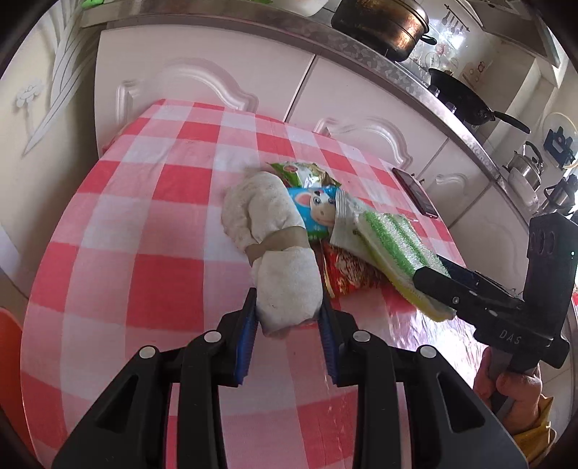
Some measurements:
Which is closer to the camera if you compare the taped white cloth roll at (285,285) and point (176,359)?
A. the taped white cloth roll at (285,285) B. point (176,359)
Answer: B. point (176,359)
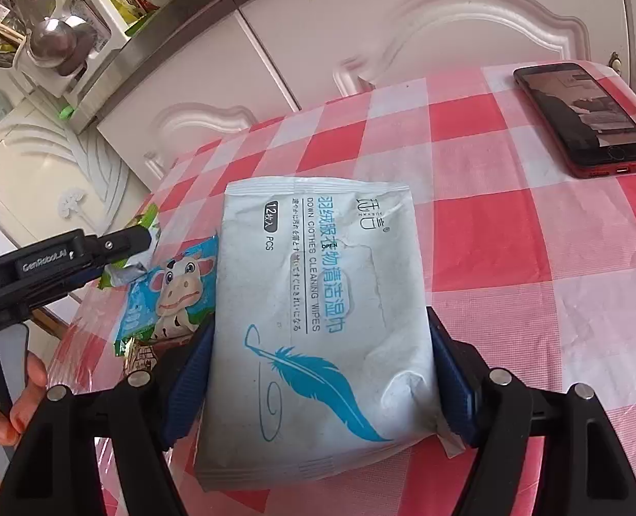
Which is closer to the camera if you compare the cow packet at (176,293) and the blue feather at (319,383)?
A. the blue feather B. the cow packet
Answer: A. the blue feather
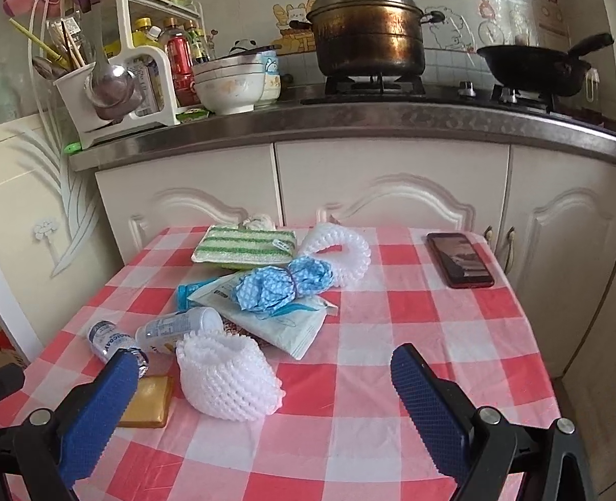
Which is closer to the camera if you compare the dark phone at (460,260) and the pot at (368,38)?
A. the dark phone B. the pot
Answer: A. the dark phone
